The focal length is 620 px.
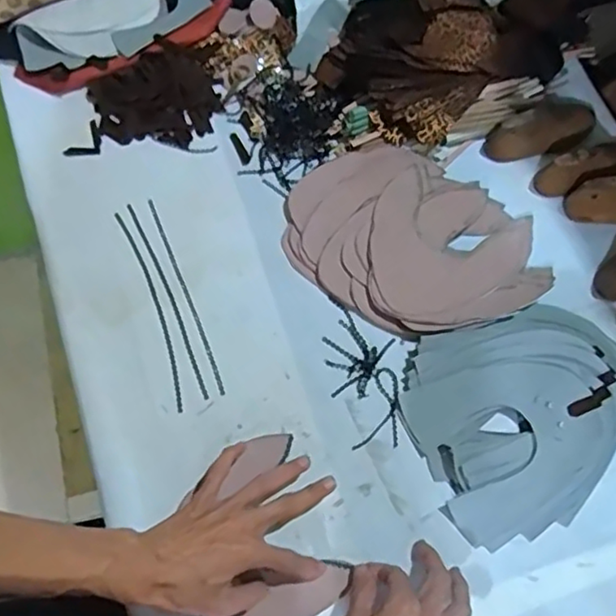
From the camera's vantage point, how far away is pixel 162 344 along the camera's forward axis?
642 mm

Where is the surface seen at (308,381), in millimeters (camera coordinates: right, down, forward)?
(0, 76, 638)

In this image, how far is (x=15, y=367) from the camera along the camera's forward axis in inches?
57.77

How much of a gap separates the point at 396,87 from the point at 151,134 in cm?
29.0

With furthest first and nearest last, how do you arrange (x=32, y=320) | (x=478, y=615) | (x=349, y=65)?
(x=32, y=320) > (x=349, y=65) > (x=478, y=615)

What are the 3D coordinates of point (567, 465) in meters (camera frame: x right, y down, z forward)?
(0.236, 0.143, 0.564)

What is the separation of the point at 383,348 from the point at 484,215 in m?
0.20

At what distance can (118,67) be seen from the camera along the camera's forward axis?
0.75m

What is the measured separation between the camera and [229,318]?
2.190 feet

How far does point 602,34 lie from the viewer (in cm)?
85.7

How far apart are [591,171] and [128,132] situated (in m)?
0.53

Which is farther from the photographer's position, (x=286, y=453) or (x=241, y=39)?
(x=241, y=39)

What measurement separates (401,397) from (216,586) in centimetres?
25.1

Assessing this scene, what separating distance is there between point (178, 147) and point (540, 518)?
0.56 m

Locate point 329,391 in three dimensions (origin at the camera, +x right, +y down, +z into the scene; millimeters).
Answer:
(22, 85, 635)

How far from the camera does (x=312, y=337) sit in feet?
2.15

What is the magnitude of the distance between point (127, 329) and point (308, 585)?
12.11 inches

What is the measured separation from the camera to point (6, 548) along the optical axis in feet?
1.24

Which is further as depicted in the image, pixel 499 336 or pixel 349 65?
pixel 349 65

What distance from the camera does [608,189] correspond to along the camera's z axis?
675 mm

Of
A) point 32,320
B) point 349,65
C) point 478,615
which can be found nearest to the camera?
point 478,615

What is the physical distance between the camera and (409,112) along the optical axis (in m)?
0.69

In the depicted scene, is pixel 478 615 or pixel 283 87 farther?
pixel 283 87
